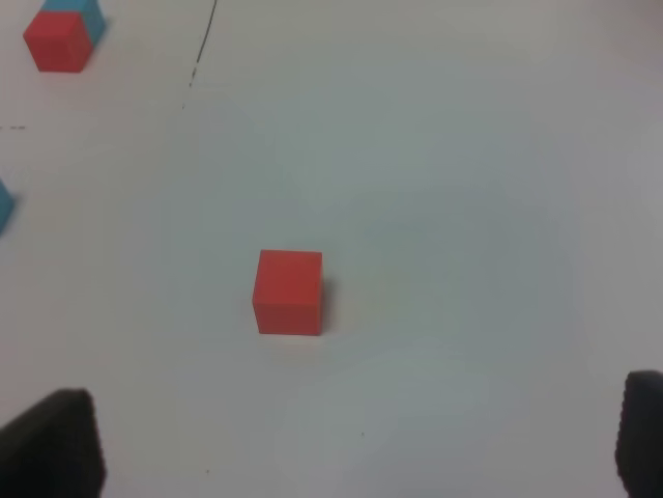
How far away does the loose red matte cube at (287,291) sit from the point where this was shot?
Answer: 385 mm
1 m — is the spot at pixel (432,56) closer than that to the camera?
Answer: Yes
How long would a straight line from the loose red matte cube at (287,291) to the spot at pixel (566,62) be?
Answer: 385 mm
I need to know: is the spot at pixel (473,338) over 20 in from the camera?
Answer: No
